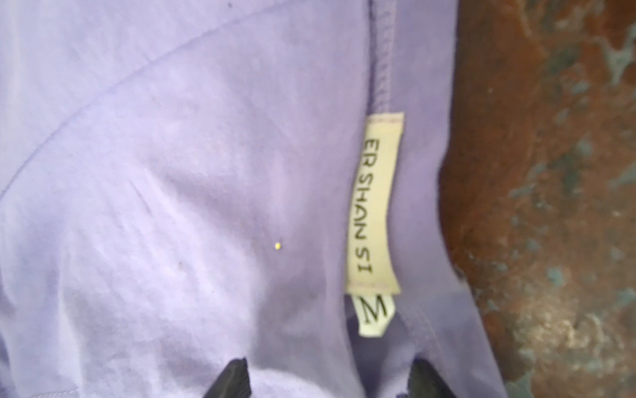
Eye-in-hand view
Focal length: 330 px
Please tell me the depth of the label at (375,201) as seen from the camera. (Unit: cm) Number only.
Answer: 8.4
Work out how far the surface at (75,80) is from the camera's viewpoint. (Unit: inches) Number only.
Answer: 3.7
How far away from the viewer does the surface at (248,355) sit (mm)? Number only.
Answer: 105
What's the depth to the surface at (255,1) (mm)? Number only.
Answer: 76
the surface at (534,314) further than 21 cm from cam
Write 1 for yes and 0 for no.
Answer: 0
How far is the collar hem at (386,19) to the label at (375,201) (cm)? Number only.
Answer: 4.0
